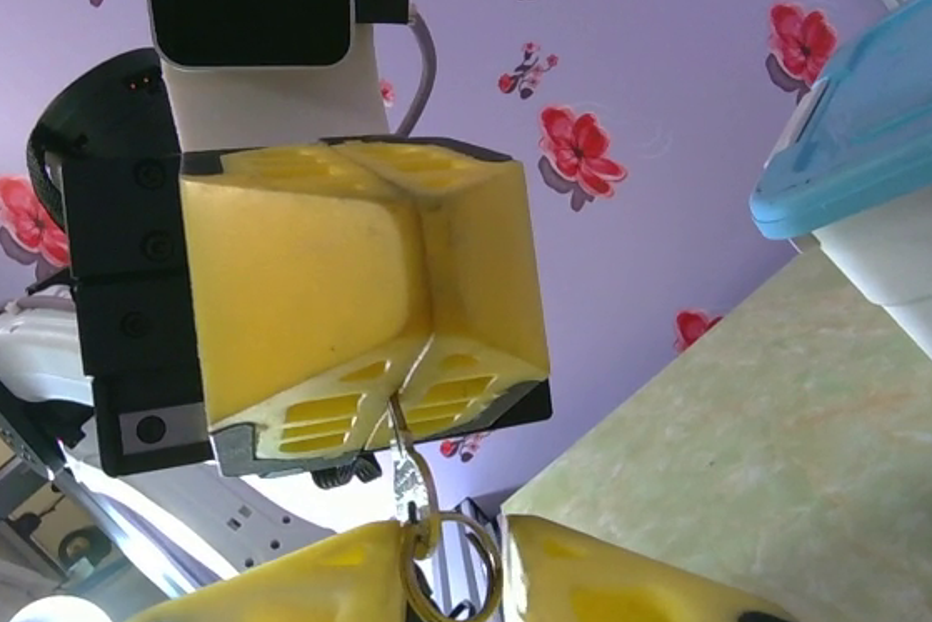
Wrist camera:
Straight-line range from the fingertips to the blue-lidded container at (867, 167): 10.3 inches.
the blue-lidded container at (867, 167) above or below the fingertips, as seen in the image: Above.
